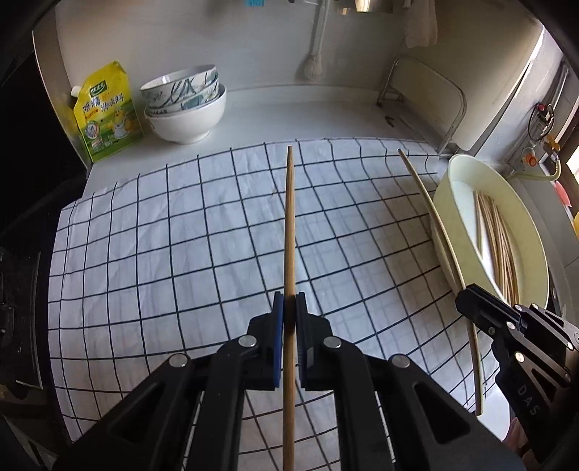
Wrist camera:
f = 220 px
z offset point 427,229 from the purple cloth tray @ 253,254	Not in view
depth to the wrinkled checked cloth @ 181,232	238 millimeters
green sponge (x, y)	Not in view
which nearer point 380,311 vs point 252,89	Point 380,311
